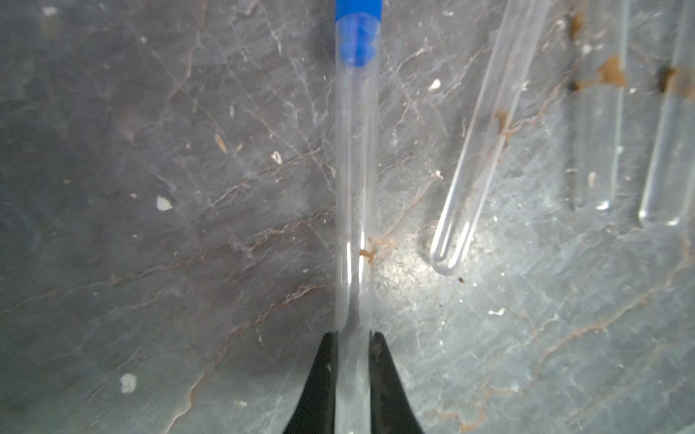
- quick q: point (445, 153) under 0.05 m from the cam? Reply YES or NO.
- NO
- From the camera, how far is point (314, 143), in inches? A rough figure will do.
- 4 in
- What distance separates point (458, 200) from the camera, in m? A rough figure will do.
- 0.11 m
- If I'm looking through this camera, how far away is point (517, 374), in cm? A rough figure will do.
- 12 cm
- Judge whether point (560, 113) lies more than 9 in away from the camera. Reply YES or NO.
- NO
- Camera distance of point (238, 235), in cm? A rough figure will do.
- 10 cm
